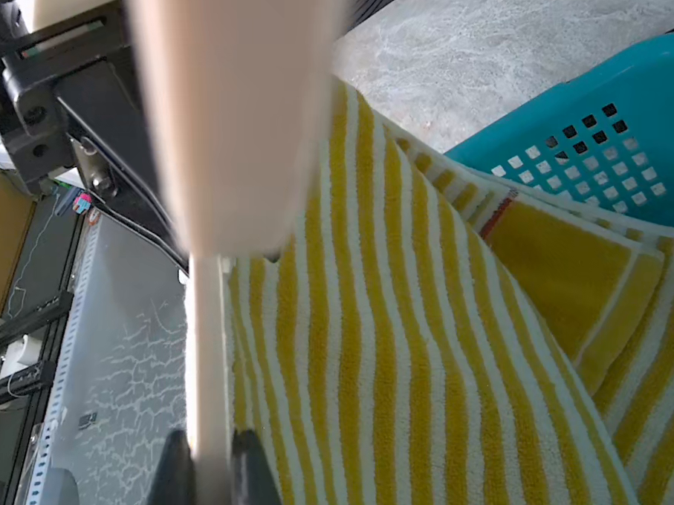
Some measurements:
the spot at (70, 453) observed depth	64.8 cm
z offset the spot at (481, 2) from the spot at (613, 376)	19.5 cm
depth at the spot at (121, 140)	15.1 cm
